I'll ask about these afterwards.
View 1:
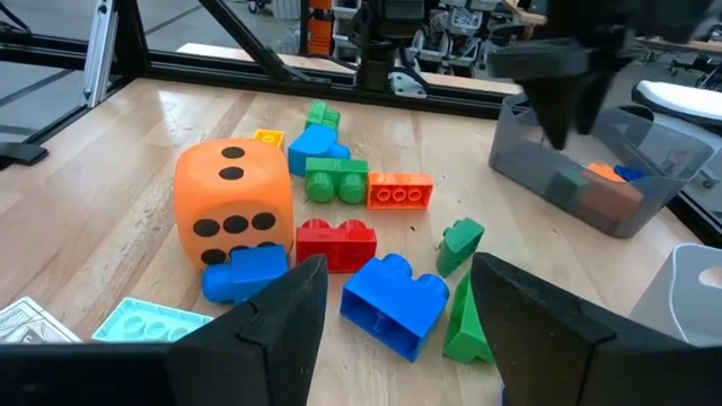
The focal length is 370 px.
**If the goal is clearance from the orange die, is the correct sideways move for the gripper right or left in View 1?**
Right.

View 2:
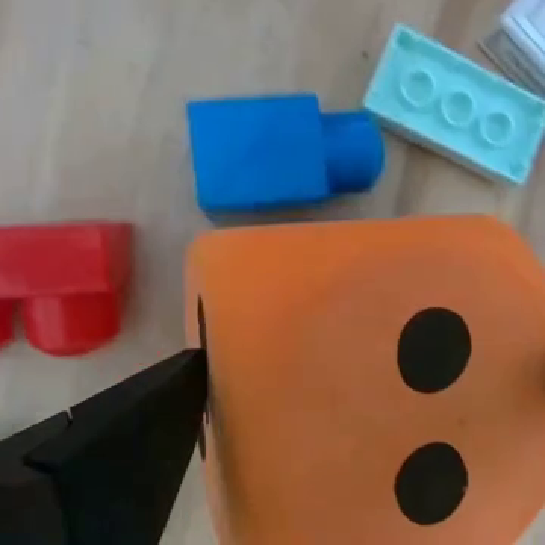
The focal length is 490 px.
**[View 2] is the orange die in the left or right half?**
Right.

